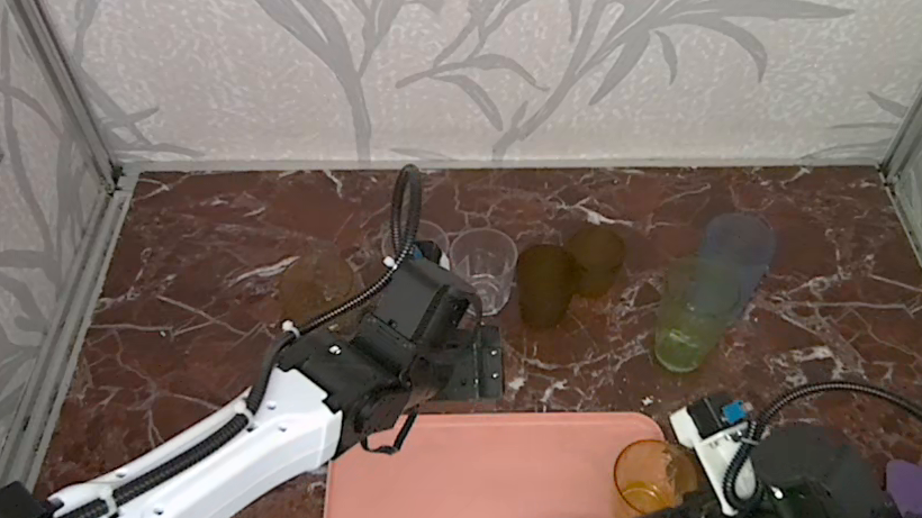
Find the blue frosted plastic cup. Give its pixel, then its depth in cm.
(737, 252), 100.7 cm
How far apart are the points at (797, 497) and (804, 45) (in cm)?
76.4
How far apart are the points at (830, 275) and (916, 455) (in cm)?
26.2
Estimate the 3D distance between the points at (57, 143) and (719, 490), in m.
0.979
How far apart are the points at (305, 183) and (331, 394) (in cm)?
70.2
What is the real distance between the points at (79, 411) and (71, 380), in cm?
5.0
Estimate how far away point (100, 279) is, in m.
1.127
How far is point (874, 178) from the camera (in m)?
1.245
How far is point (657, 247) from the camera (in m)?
1.151
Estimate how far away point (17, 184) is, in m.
1.059
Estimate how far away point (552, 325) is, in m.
1.061
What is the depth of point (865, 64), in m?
1.160
